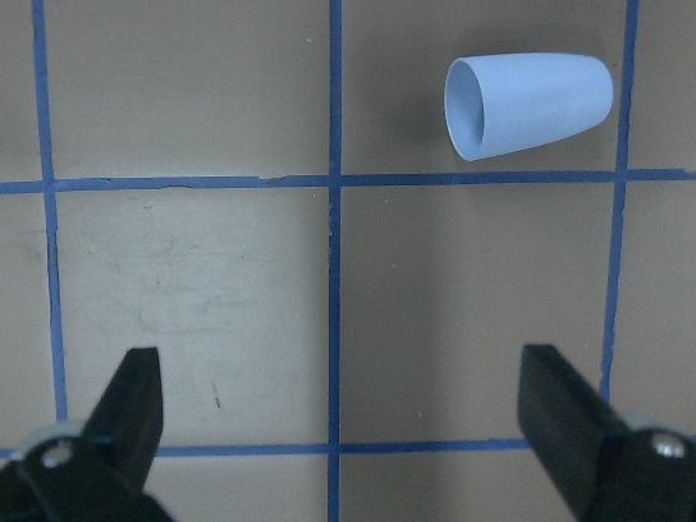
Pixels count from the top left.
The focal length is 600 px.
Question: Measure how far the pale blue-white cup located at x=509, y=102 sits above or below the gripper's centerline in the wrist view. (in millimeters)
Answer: It's 60 millimetres up.

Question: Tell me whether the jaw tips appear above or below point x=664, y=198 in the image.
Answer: The jaw tips appear below point x=664, y=198 in the image.

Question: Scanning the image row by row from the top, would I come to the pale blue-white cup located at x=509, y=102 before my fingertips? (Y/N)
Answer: Y.

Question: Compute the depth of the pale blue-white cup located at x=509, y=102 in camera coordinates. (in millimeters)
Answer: The camera is 425 millimetres from the pale blue-white cup located at x=509, y=102.

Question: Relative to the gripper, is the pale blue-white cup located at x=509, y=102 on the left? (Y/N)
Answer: N

